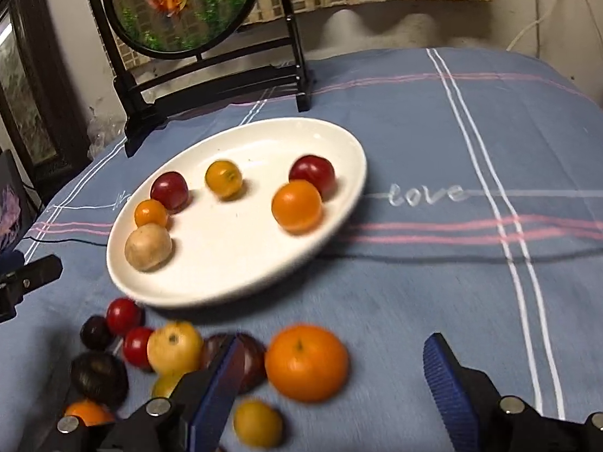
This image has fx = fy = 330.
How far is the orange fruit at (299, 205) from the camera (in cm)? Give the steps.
Physical size ≈ 3.8 cm
Edges: (275, 218), (320, 195)
Size in the image = √((320 - 275)² + (218 - 195)²) = 51 px
Distance from the camera = focal length · physical size / size in the image = 330 · 3.8 / 51 = 24.6 cm
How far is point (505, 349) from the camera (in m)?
0.170
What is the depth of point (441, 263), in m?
0.219
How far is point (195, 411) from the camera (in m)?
0.071
